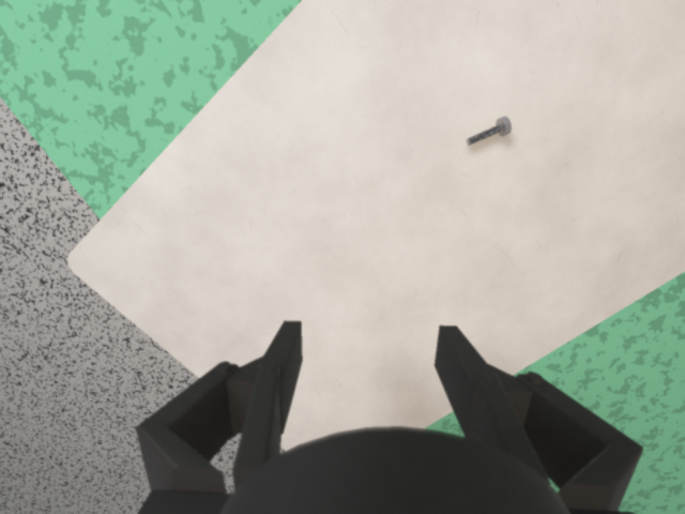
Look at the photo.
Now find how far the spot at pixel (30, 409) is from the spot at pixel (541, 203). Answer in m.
1.799 m
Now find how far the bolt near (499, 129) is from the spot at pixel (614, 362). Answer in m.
0.229 m
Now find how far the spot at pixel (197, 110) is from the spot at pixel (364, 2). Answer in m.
0.126 m
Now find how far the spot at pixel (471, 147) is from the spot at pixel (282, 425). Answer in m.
0.200 m
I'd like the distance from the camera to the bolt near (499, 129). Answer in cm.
18.8 cm
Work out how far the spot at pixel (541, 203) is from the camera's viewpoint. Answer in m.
0.210 m
